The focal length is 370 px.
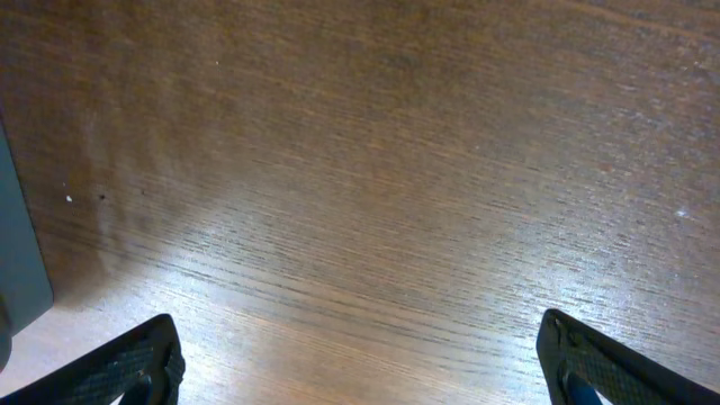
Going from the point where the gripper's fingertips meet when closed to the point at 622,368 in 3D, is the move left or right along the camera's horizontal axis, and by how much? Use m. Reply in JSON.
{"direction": "right", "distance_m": 0.050}

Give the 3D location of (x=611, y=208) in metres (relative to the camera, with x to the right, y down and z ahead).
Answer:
(0.096, 0.002, 0.139)

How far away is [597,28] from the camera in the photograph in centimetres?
11.4

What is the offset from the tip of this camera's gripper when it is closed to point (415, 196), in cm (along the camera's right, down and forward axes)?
(2.4, -3.7, 5.8)

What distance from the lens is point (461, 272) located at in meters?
0.17

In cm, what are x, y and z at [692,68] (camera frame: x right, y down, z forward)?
(10.5, -4.3, 11.4)

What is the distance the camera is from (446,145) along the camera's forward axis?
0.14m

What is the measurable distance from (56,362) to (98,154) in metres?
0.20

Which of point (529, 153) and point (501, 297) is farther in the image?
point (501, 297)

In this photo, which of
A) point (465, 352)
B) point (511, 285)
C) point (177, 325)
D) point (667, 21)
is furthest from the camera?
point (177, 325)

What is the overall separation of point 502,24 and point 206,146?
0.420ft

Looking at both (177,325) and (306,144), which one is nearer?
(306,144)

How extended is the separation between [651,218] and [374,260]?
112mm

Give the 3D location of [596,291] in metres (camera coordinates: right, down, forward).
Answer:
(0.101, 0.038, 0.156)

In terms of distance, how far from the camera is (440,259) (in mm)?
165

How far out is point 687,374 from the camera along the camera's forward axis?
0.17m

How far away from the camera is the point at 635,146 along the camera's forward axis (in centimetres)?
12.7

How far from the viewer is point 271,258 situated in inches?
7.25

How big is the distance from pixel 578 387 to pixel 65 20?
0.22 m

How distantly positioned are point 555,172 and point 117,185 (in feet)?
0.66

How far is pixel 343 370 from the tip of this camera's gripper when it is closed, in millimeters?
133

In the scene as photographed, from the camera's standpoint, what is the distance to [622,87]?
0.395 ft

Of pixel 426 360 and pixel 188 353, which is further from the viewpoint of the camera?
pixel 188 353

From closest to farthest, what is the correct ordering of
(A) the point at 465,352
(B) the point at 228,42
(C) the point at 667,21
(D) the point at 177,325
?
1. (C) the point at 667,21
2. (B) the point at 228,42
3. (A) the point at 465,352
4. (D) the point at 177,325

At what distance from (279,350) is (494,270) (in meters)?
0.13

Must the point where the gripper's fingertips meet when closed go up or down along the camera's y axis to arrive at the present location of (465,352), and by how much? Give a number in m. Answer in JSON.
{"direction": "down", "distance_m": 0.043}

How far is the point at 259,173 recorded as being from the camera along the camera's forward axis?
163mm
